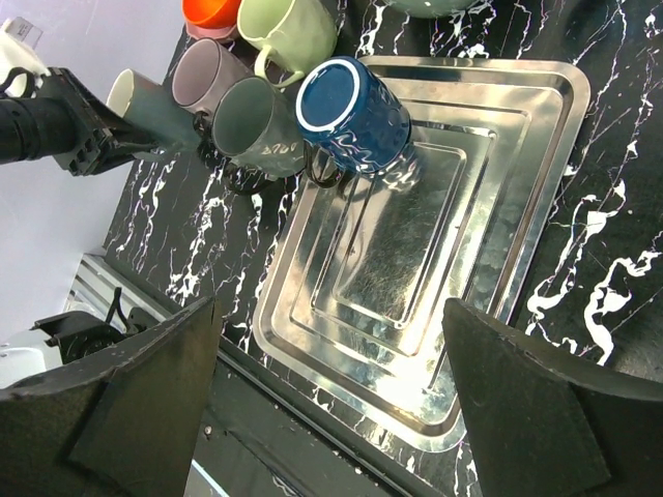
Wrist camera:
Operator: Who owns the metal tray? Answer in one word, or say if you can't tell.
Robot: Unknown
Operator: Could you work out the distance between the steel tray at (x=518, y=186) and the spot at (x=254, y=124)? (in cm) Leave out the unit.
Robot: 29.0
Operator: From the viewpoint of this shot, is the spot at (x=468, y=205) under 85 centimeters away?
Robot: yes
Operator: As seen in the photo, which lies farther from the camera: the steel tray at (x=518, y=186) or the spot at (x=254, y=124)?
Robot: spot at (x=254, y=124)
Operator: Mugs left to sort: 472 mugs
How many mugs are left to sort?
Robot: There are 472 mugs left to sort.
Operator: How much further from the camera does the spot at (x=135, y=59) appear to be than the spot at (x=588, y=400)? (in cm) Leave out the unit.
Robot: 60.8
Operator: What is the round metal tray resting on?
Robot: The tray is rectangular; it's on a black-and-white marbled surface.
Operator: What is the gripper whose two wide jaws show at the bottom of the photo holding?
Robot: Nothing, its jaws are empty.
